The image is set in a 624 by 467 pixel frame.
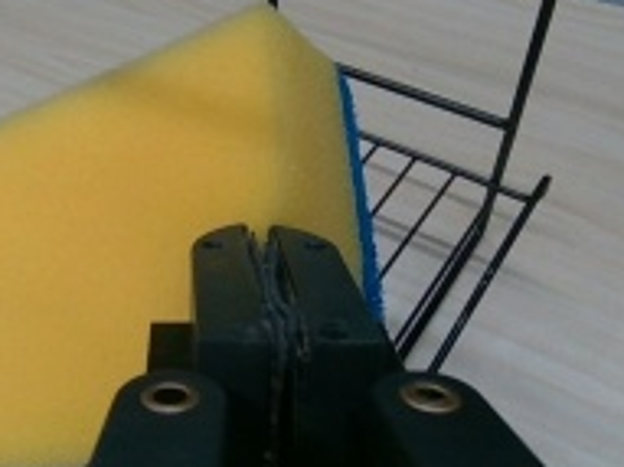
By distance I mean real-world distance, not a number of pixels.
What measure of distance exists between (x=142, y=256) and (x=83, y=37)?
14.03 inches

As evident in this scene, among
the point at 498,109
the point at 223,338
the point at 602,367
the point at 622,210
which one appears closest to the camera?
the point at 223,338

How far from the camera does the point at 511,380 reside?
0.283m

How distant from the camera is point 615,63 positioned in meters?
0.397

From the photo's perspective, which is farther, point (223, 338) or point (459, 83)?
point (459, 83)

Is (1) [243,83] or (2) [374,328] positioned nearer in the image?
(2) [374,328]

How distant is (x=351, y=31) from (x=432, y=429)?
386mm

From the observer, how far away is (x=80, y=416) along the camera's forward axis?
4.94 inches

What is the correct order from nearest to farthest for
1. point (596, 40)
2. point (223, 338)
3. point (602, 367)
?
1. point (223, 338)
2. point (602, 367)
3. point (596, 40)

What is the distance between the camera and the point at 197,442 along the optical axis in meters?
0.064

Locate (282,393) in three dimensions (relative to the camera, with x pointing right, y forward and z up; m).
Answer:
(-0.004, 0.081, -0.018)

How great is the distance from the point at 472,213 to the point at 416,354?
7.8 centimetres

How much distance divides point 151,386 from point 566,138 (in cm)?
32.8

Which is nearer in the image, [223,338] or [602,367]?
[223,338]

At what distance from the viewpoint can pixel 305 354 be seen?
77mm

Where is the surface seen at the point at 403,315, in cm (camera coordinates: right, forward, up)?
(3.6, 30.2, -3.4)

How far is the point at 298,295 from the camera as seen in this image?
0.086 m

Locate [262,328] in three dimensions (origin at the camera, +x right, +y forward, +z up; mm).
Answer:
(-6, 79, -10)

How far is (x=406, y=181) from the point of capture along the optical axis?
1.145 ft

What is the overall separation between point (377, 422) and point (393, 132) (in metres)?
0.310

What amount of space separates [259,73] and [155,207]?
3.2 centimetres

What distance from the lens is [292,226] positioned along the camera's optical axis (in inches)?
4.75

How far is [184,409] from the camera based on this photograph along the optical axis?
69 mm
